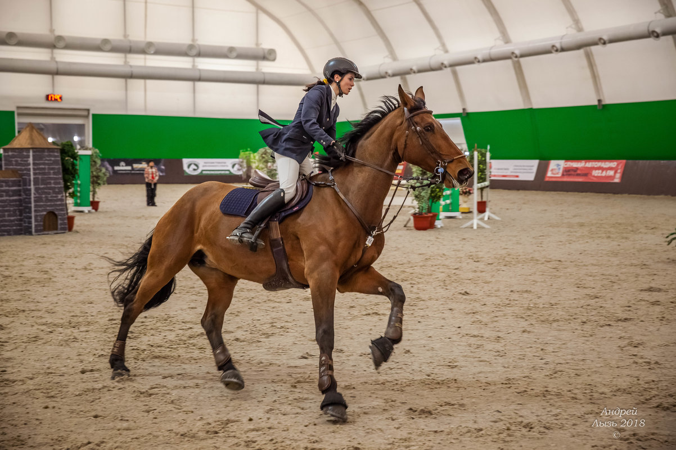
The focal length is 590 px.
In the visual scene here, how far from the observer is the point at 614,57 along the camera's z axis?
2142cm

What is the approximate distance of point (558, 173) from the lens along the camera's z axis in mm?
23938

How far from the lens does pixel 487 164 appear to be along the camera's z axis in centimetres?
1526

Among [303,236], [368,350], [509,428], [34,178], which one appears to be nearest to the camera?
[509,428]

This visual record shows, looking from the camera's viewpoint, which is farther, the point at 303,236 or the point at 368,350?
the point at 368,350

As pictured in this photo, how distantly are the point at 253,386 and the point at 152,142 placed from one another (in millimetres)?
29100

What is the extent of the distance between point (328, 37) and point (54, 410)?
30.0 m

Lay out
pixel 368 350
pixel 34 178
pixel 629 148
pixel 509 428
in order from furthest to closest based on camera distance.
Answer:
1. pixel 629 148
2. pixel 34 178
3. pixel 368 350
4. pixel 509 428

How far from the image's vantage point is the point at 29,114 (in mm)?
29000

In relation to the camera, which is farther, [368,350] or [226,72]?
[226,72]

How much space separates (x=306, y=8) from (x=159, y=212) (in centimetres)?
1718

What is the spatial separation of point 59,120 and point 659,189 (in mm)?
27426

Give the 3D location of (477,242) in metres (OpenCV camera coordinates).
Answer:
(2.90, 0.36, 12.22)

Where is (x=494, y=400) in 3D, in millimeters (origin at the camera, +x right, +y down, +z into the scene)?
(1062, 1194, 3982)

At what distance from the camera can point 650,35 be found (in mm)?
18297

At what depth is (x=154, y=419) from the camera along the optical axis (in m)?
3.70

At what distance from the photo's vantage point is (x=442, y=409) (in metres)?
3.83

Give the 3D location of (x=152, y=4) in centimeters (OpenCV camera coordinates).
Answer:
(-956, -1134, 3020)

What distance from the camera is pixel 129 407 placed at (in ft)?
12.9

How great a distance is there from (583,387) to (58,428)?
11.5ft

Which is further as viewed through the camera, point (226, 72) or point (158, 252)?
point (226, 72)

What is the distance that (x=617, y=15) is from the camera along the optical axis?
20.3 meters

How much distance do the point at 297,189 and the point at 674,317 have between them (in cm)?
444
